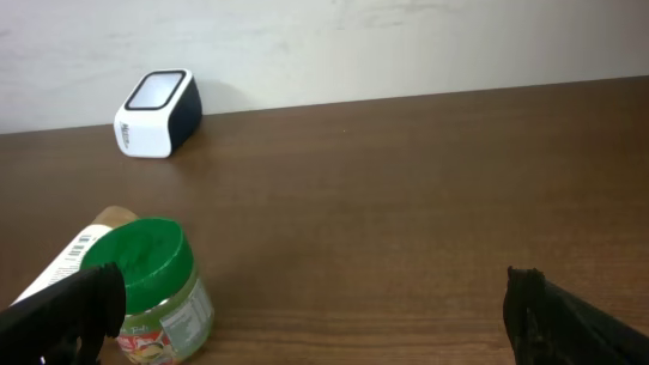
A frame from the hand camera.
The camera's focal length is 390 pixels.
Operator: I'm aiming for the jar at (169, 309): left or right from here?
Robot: left
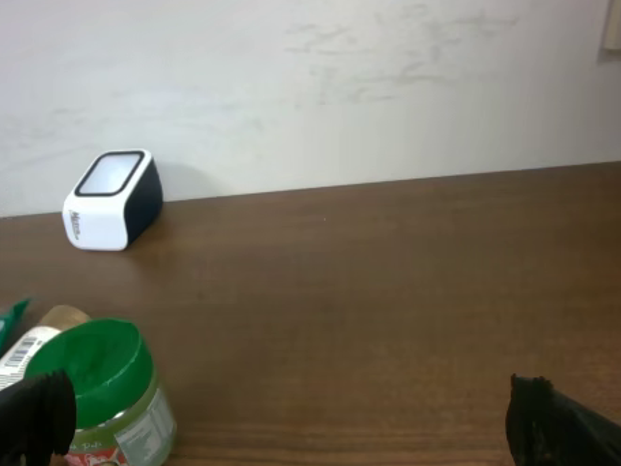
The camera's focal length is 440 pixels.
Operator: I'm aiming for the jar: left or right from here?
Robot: left
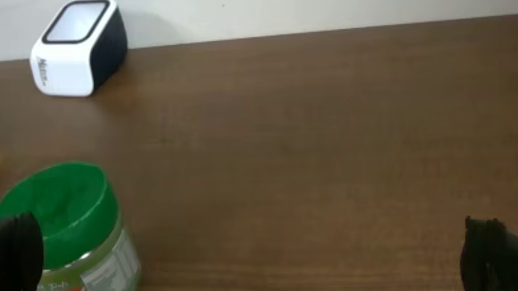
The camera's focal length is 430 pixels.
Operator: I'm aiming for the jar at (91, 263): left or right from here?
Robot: left
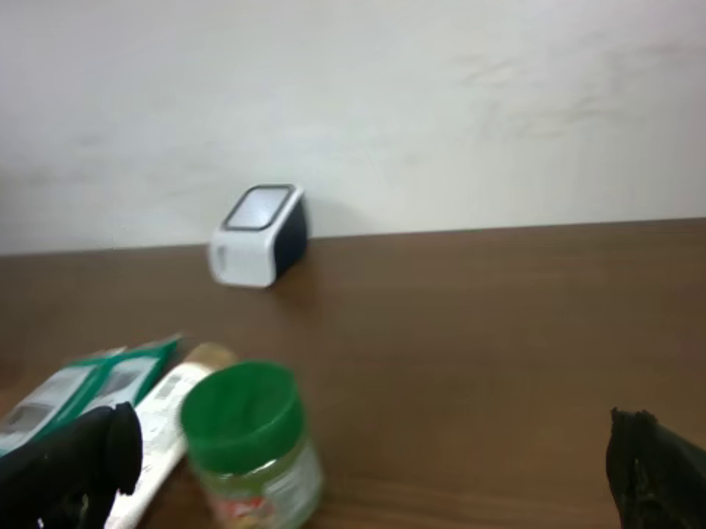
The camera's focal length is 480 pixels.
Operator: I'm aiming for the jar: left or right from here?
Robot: left
